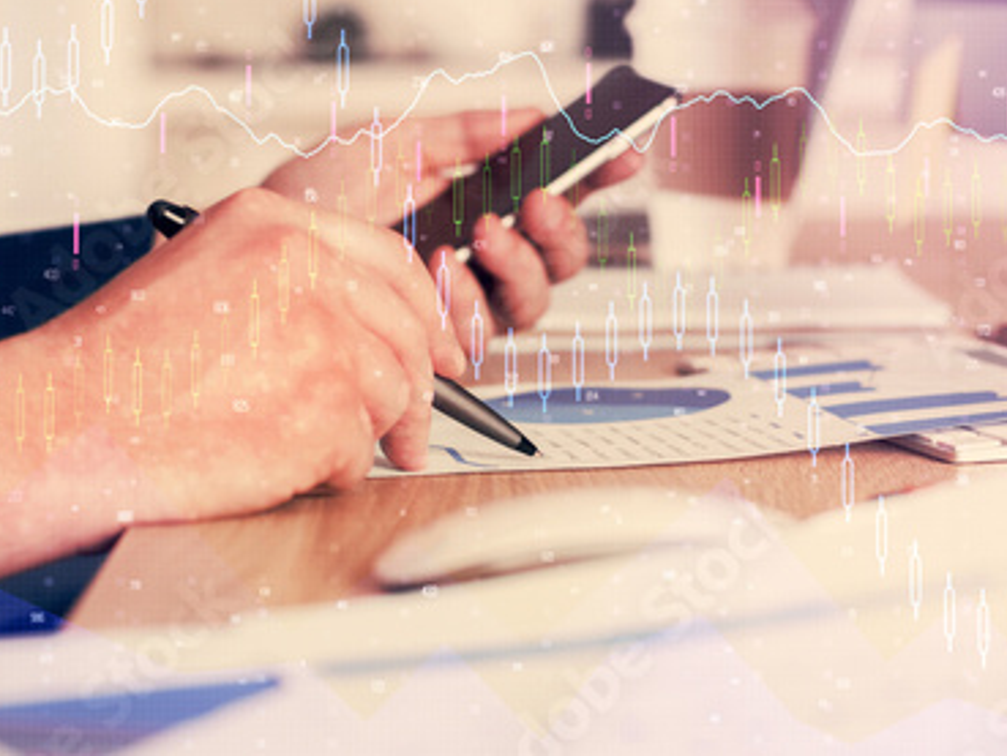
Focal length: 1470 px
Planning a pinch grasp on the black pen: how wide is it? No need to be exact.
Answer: 1 cm.
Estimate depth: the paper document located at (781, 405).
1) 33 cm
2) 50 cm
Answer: 2)
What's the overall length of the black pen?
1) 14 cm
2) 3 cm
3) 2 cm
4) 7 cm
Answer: 1)
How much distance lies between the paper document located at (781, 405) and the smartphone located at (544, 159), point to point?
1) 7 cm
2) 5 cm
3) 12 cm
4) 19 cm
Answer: 3)
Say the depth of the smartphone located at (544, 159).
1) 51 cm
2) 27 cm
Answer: 1)
